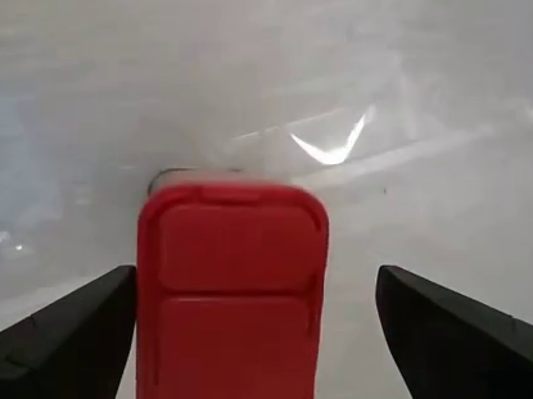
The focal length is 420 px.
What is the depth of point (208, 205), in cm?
9.2
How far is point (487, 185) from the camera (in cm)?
19.3
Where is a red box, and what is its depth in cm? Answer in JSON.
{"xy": [234, 231], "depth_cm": 9.4}
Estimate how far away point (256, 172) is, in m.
0.178
